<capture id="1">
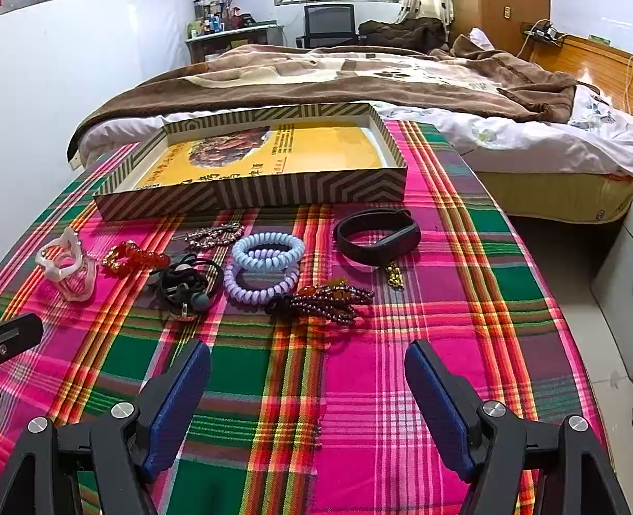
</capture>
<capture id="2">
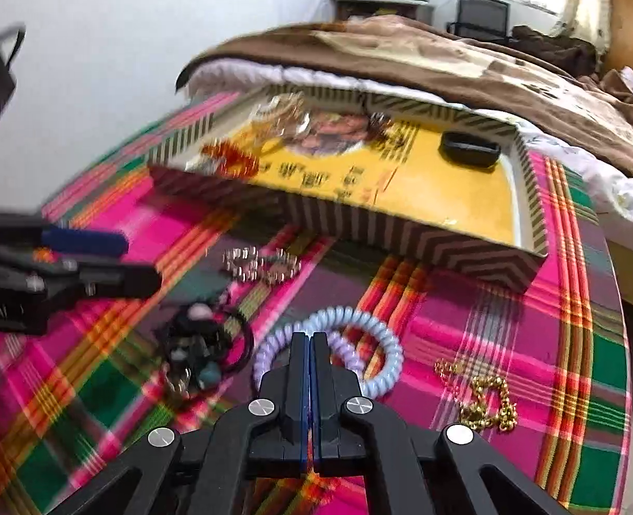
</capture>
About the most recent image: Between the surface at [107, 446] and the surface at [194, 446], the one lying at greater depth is the surface at [107, 446].
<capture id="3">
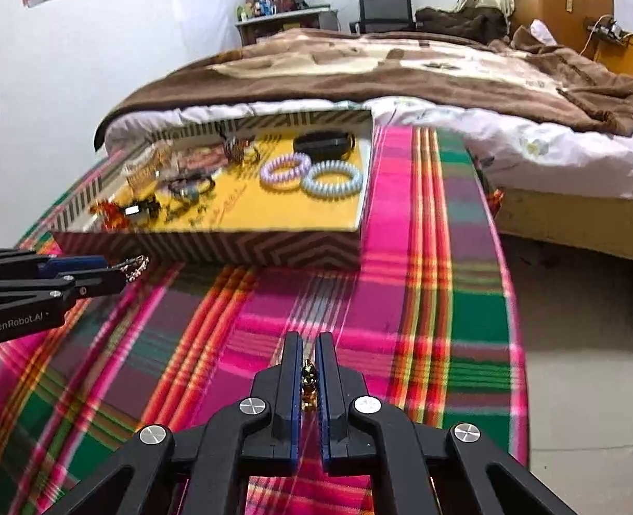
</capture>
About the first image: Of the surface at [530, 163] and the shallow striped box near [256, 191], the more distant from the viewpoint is the surface at [530, 163].
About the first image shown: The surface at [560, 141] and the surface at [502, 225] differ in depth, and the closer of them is the surface at [502, 225].
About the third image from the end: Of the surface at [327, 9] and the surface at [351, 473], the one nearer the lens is the surface at [351, 473].
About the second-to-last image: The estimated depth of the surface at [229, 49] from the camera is 74.6 cm.
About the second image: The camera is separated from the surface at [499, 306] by 17.5 cm.
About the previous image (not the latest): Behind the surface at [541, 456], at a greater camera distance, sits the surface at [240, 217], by 13.2 cm.
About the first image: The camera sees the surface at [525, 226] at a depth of 105.9 cm.
